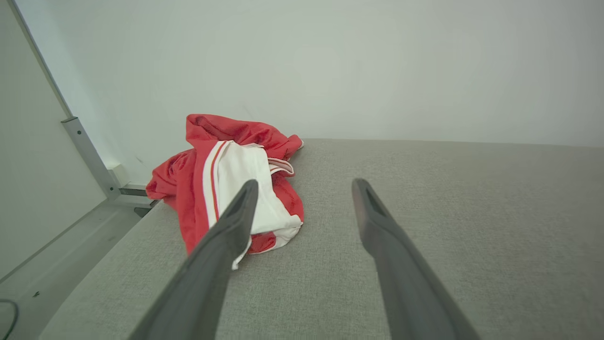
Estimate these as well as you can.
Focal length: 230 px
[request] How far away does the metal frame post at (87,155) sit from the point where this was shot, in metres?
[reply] 0.732 m
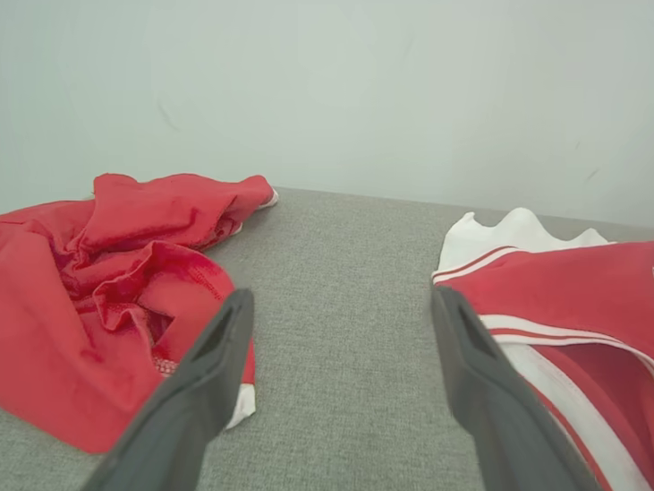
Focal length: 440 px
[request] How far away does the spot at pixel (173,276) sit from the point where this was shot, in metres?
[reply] 0.260 m
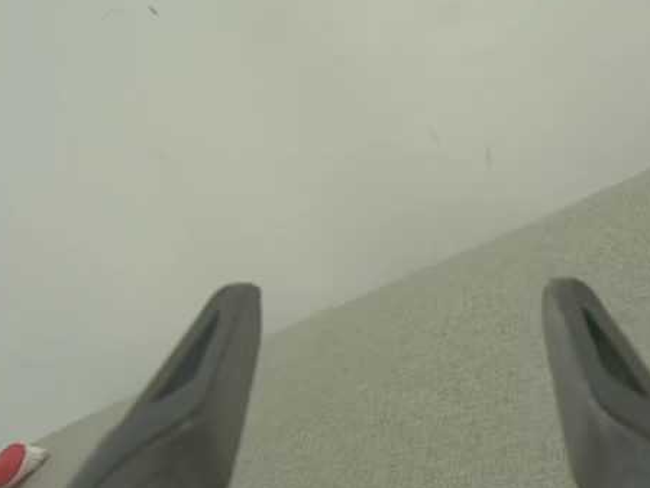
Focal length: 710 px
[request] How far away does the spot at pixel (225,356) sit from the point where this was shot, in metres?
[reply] 0.097 m
